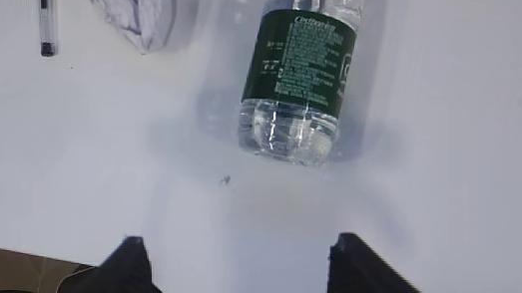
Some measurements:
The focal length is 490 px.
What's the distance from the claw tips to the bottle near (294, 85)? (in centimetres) 16.7 cm
